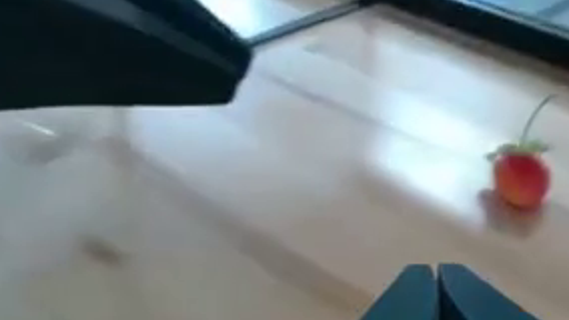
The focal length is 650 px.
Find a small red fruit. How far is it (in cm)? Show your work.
Location: (521, 173)
Edges: (491, 152), (542, 153)
Size in the image = sqrt((542 - 491)**2 + (153 - 152)**2) = 51 px
Real size ~ 2.1 cm
Distance = focal length * real size / size in the image = 650 * 2.1 / 51 = 26.8 cm
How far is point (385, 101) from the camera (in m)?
0.35
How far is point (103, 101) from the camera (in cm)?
18.0
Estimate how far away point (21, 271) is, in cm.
23.0
